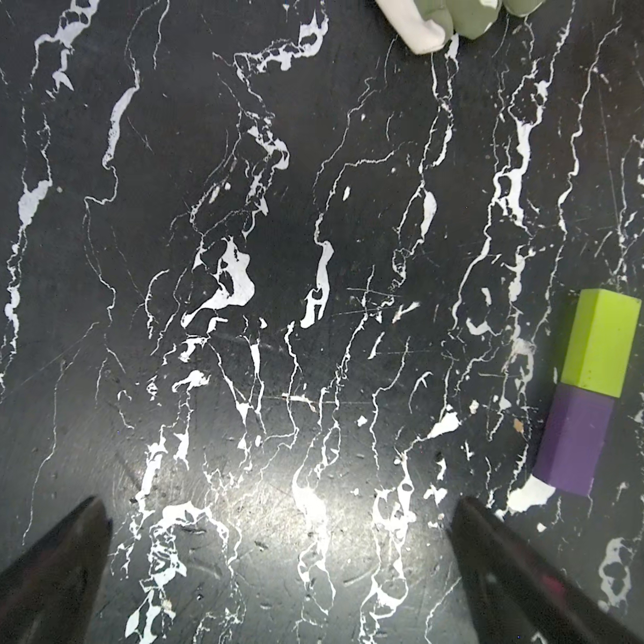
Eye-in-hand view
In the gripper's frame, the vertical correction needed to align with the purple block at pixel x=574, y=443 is 8 cm down.
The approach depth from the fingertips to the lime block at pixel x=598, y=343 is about 13 cm.
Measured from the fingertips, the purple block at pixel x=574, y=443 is 22 cm away.
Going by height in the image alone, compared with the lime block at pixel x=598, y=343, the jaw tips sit lower.
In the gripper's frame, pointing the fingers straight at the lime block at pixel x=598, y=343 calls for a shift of 20 cm right and 3 cm down.
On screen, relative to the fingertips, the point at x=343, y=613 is lower.
